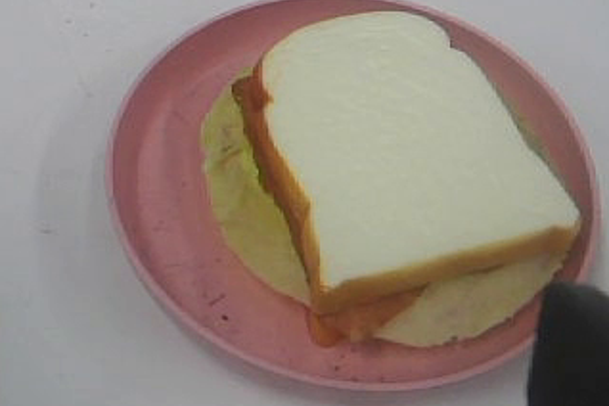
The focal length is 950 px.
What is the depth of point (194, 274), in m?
0.394
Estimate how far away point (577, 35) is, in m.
0.507
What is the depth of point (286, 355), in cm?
37.2
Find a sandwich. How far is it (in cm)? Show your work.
Location: (380, 190)
Endpoints: (274, 46), (481, 331)
Span in the image = √((481 - 274)² + (331 - 46)²) = 352 px
Real span ≈ 14.5 cm
Distance = focal length × real span / span in the image = 950 × 14.5 / 352 = 39.1 cm
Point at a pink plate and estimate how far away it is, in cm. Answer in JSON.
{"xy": [179, 253], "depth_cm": 40.0}
